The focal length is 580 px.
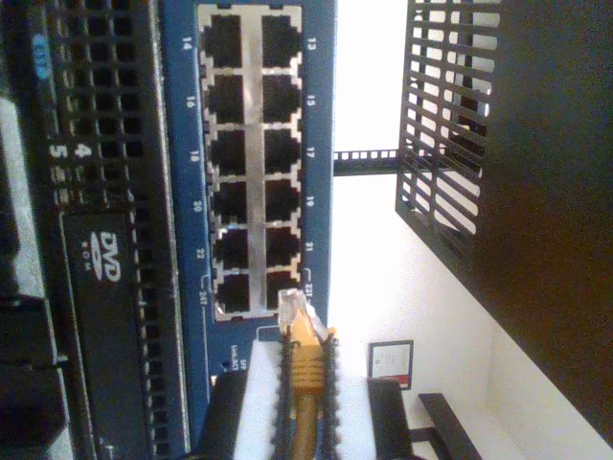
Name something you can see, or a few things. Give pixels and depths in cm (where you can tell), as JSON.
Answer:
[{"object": "yellow-orange cable", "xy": [305, 393]}, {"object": "clear plug", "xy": [295, 310]}, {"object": "port block", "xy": [251, 163], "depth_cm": 15.8}, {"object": "DVD drive", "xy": [106, 288], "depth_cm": 15.1}]

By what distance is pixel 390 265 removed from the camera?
2.83 metres

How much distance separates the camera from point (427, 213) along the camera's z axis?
515 mm

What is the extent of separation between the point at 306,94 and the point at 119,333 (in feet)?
0.27

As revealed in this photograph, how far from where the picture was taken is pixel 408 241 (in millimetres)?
2816

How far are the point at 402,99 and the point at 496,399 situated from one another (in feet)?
9.90

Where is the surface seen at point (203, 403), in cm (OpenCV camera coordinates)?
(-3.4, 5.4, 18.1)

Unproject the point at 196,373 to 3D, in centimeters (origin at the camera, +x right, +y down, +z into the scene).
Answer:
(-3.5, 4.4, 17.7)

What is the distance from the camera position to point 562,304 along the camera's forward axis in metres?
0.32

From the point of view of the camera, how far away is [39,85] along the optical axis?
5.05 inches

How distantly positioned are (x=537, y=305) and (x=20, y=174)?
0.972ft

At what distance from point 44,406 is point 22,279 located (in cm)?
3.9

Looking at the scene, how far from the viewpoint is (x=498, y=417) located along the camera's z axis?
3243mm

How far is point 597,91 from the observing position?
28.6 centimetres

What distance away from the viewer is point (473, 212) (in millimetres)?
431

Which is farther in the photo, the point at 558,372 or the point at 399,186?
the point at 399,186

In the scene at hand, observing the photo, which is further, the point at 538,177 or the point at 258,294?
the point at 538,177

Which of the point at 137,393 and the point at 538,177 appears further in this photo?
the point at 538,177
